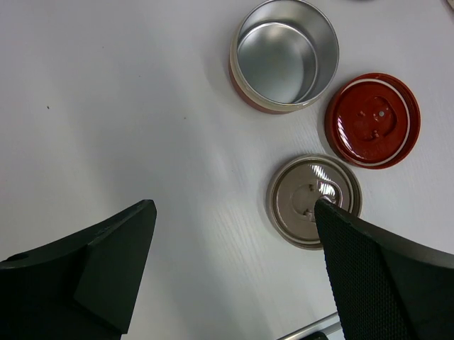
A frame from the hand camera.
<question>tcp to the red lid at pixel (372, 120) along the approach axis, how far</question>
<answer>0.190 metres</answer>
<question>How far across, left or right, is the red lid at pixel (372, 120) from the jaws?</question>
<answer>right by 0.175 metres</answer>
